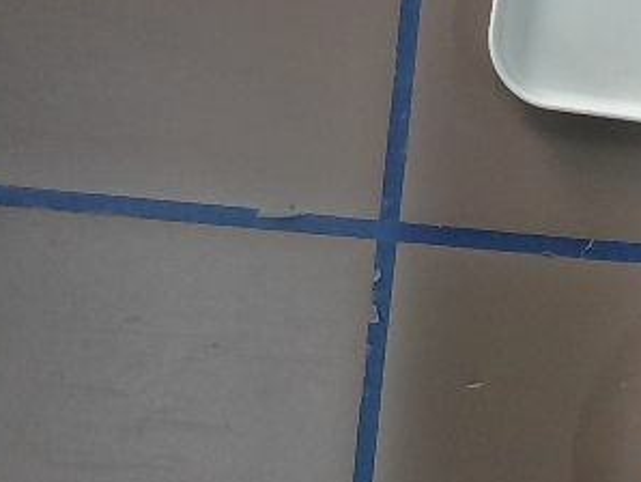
Is distance camera to the surface at column 577, row 100 smaller than 30 in?
Yes
Tell me the distance from the camera to the surface at column 209, row 280.
It's about 19.8 in away.
What is the depth value of the surface at column 54, row 46?
The surface at column 54, row 46 sits about 19.5 in away.
what is distance of the surface at column 319, row 9 to the camera
19.0 in or so.
Distance of the surface at column 553, row 470 from the lens?
Around 19.7 in.
Determine whether the surface at column 620, row 252 is located at a distance greater than 40 in from the camera.
No
